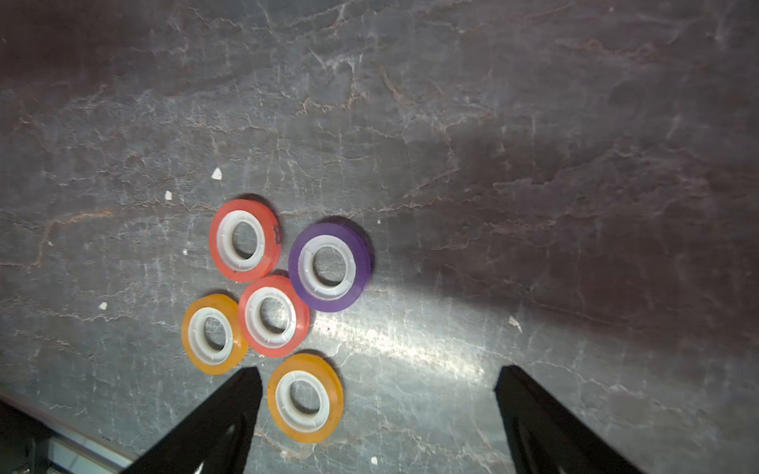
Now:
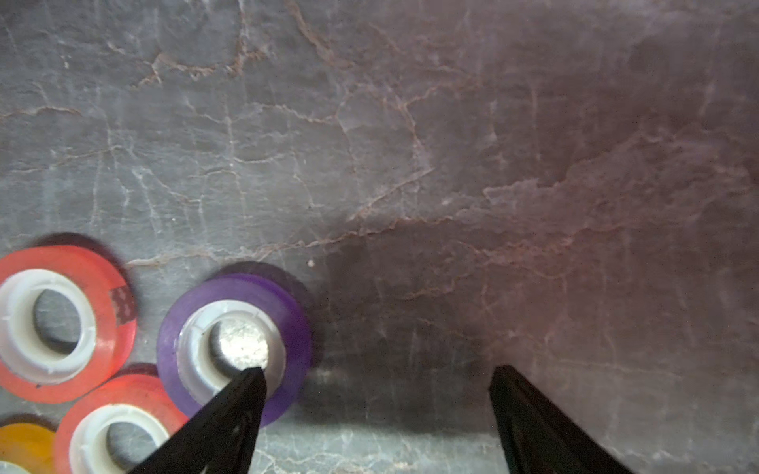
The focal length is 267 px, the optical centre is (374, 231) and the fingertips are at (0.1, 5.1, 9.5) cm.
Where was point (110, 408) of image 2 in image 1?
[266, 289]
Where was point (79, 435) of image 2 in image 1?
[250, 302]
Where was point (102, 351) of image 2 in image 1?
[265, 258]
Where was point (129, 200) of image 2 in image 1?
[284, 178]
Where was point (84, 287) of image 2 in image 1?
[261, 222]
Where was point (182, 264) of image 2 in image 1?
[308, 215]
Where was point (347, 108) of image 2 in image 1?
[408, 129]
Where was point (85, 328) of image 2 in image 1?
[259, 245]
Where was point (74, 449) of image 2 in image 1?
[247, 309]
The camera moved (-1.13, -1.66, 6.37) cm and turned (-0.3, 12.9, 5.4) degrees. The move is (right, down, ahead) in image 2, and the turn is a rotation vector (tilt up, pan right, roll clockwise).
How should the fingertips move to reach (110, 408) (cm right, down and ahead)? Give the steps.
Match in image 1: (266, 289)
Lens distortion: small
With the camera's turn undone = (266, 289) rotated by (0.3, -12.9, -5.4) degrees = (195, 309)
Disparity in y = 309 - 408 = -99 px
Pixels from centre = 309 - 231 = 78 px
Depth = (focal length · move down - pixels from centre · move ahead) / disparity = (267 · (-1.66) - 78 · 6.37) / (-99) = (-443.22 - 496.86) / (-99) = -940.08 / (-99) = 9.5 cm
Right of the camera ≈ -9.4 cm
Down from the camera ≈ 5.9 cm
Offset = (right, down, depth) - fingertips = (-9.4, 5.9, 9.5) - (0.1, 5.1, 9.5) = (-9.5, 0.8, 0.0) cm
Is that point where the fingertips would close? no
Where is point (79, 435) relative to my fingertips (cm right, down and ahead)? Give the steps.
Match in image 1: (250, 302)
Lens distortion: small
With the camera's turn undone = (250, 302) rotated by (0.3, -12.9, -5.4) degrees = (176, 327)
Disparity in y = 327 - 435 = -108 px
Pixels from centre = 327 - 231 = 96 px
Depth = (focal length · move down - pixels from centre · move ahead) / disparity = (267 · (-1.66) - 96 · 6.37) / (-108) = (-443.22 - 611.52) / (-108) = -1054.74 / (-108) = 9.8 cm
Right of the camera ≈ -10.9 cm
Down from the camera ≈ 7.0 cm
Offset = (right, down, depth) - fingertips = (-10.9, 7.0, 9.8) - (0.1, 5.1, 9.5) = (-11.0, 1.9, 0.3) cm
Is that point where the fingertips would close? no
